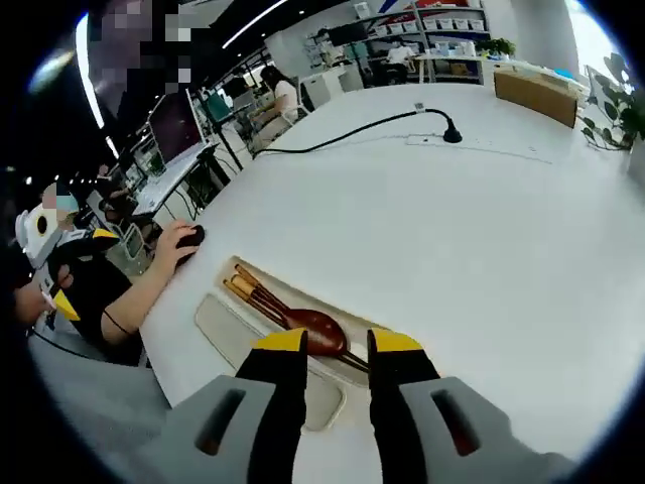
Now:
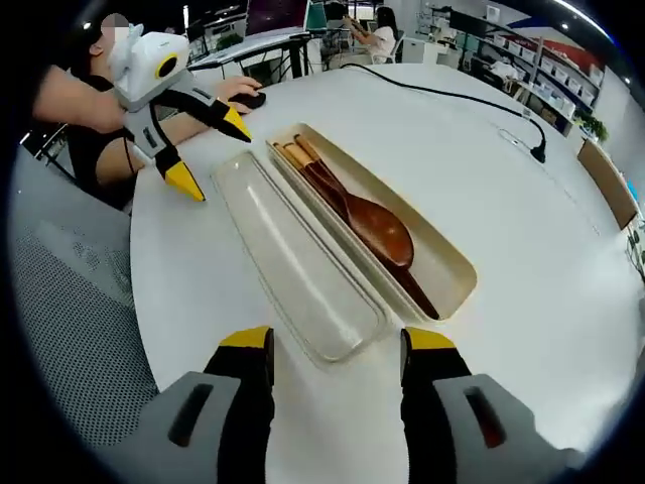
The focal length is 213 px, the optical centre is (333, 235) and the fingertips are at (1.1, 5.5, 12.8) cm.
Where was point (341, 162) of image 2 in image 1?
[274, 282]
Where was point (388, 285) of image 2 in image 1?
[338, 365]
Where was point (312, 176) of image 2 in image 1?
[259, 302]
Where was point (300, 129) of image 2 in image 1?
[236, 260]
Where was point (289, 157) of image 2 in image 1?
[237, 291]
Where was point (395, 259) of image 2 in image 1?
[336, 345]
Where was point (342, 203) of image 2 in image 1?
[286, 318]
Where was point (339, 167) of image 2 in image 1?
[275, 286]
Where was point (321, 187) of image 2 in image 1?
[268, 309]
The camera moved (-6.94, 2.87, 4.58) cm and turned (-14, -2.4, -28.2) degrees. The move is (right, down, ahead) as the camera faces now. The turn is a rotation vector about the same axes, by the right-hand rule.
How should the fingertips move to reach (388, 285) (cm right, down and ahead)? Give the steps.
Match in image 1: (338, 365)
Lens distortion: too large to triangulate
Depth ≈ 13.6 cm
Right of the camera ≈ 3.7 cm
Down from the camera ≈ 3.3 cm
From the fingertips = (right, down, depth) - fingertips = (3.7, 3.3, 13.6) - (1.1, 5.5, 12.8) = (2.6, -2.2, 0.8) cm
Is that point where the fingertips would close? no
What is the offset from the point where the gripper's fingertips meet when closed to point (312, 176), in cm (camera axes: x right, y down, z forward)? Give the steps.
Match in image 1: (259, 302)
Lens distortion: too large to triangulate
Depth ≈ 19.1 cm
Right of the camera = (x - centre x) · depth / focal length = (312 - 333) · 19.1 / 213 = -1.9 cm
Down from the camera = (y - centre y) · depth / focal length = (176 - 235) · 19.1 / 213 = -5.3 cm
From the fingertips = (right, down, depth) - fingertips = (-1.9, -5.3, 19.1) - (1.1, 5.5, 12.8) = (-3.0, -10.8, 6.3) cm
Is that point where the fingertips would close? no
